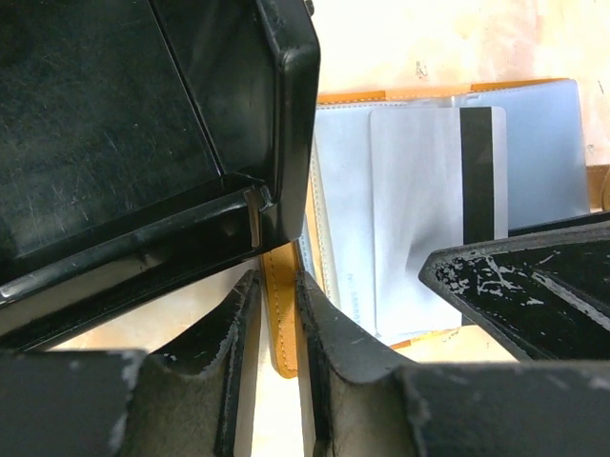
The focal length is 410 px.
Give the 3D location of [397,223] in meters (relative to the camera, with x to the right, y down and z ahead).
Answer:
(0.035, -0.002, 0.160)

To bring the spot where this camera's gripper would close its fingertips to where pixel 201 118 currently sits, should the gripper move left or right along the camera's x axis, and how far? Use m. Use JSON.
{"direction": "left", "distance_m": 0.026}

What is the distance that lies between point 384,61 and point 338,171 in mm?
54

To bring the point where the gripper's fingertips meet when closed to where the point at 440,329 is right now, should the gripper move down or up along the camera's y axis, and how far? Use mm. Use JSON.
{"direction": "down", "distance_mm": 22}

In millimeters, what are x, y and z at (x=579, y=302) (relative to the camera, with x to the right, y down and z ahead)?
(74, 20, 115)

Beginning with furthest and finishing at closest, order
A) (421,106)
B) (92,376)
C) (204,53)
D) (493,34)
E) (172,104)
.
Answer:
(493,34)
(421,106)
(172,104)
(204,53)
(92,376)

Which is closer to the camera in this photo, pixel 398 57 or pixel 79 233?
pixel 79 233

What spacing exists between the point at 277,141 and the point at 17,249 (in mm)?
95

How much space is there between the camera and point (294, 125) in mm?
87

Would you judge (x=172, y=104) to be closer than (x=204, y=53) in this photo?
No

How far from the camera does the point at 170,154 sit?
0.457 feet

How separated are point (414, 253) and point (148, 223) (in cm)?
10.3

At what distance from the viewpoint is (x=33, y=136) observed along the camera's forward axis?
0.124m

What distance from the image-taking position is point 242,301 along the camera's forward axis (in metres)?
0.111

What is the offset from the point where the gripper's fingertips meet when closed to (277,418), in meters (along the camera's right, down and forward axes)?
(0.000, 0.054, 0.009)

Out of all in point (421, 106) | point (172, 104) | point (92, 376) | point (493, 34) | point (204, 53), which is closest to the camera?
point (92, 376)

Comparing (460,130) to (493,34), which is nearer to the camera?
(460,130)

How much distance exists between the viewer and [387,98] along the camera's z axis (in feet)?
0.553

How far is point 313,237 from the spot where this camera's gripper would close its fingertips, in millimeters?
21

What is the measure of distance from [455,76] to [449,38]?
0.64 inches

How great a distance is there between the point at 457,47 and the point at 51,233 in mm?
178

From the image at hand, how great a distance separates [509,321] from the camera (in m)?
0.130

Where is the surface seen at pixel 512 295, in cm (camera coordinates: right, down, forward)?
(6.2, 2.0, 12.9)

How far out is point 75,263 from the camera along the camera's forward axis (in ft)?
0.300

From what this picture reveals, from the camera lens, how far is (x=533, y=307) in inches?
4.91

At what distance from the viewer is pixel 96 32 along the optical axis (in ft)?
0.424

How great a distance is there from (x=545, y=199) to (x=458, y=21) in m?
0.086
